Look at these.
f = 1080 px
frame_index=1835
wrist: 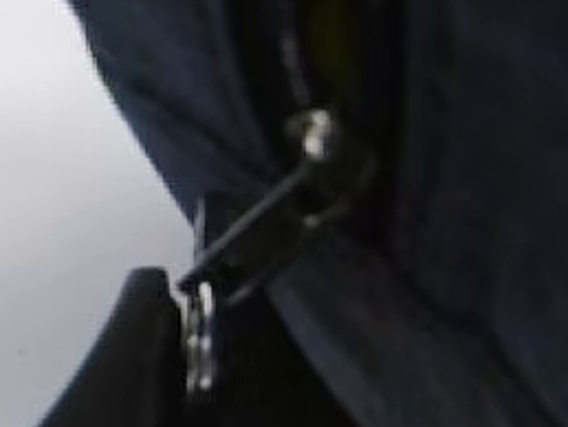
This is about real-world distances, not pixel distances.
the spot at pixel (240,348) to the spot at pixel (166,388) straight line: 0.3 inches
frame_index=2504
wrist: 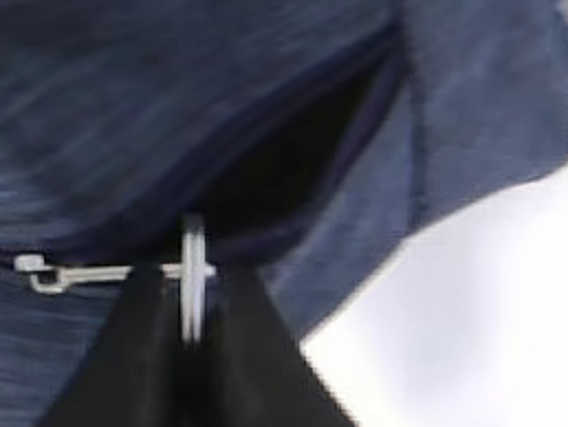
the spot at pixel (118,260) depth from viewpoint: 5.7 inches
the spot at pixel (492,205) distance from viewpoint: 12.4 inches
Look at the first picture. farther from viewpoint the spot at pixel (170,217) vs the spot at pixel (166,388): The spot at pixel (170,217)
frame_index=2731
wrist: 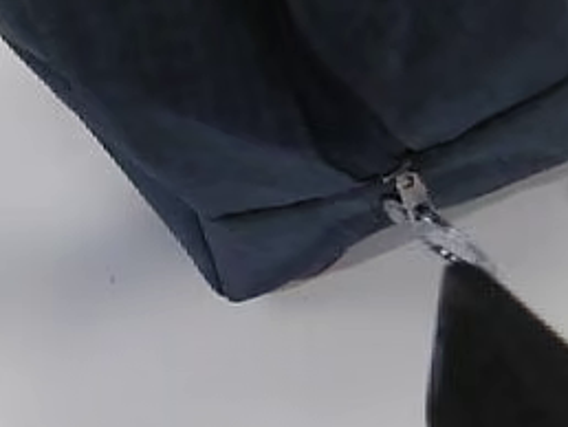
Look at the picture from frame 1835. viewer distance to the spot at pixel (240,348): 3.9 inches
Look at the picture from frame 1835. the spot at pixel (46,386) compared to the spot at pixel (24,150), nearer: The spot at pixel (46,386)
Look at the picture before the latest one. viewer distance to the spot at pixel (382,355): 14.6 inches
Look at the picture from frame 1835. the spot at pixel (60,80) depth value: 9.1 inches
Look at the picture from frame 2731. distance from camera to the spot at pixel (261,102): 7.9 inches
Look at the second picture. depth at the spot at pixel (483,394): 13.7 inches
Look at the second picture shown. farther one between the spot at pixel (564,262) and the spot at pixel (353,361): The spot at pixel (353,361)
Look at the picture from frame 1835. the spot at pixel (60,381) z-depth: 7.6 inches
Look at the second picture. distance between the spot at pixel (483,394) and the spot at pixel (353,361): 2.0 inches
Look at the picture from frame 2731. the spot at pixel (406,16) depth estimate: 7.3 inches
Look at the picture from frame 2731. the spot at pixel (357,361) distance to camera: 12.5 inches
